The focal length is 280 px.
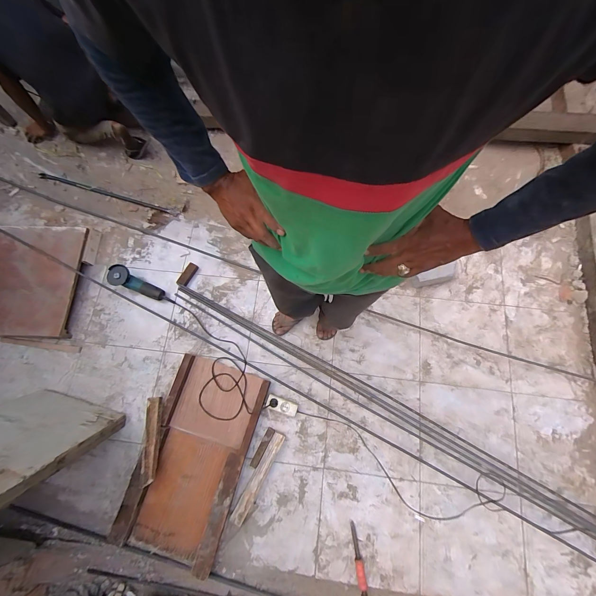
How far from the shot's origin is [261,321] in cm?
137.8

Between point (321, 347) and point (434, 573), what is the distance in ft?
3.169

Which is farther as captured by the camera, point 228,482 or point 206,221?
point 206,221

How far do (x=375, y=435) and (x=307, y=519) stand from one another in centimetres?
43.8

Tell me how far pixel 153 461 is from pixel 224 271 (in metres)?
0.887

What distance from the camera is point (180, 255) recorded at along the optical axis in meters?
1.470

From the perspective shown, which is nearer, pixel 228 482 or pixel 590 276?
pixel 228 482

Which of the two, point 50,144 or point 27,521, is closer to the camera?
point 27,521

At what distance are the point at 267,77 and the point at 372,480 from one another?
1.398 meters

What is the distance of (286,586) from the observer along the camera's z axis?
1.115 m

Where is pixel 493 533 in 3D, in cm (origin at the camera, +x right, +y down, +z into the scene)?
(78.1, 94.2, 112.2)

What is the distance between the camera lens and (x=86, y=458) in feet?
3.971

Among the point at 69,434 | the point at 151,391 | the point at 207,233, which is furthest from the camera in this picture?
the point at 207,233

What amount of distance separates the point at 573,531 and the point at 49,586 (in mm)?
2126

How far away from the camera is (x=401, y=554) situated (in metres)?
1.116

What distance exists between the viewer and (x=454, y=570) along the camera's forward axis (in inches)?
42.94

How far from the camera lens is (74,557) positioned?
1.125 m

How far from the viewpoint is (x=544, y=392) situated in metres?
1.285

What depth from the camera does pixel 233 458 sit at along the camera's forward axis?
1.185 meters

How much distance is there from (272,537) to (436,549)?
2.134 feet

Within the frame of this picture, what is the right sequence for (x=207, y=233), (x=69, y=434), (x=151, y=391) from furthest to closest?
(x=207, y=233) > (x=151, y=391) > (x=69, y=434)

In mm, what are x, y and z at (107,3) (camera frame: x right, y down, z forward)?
(-160, -248, 236)

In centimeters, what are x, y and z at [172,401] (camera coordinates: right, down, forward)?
(-56.1, 46.4, 125.2)
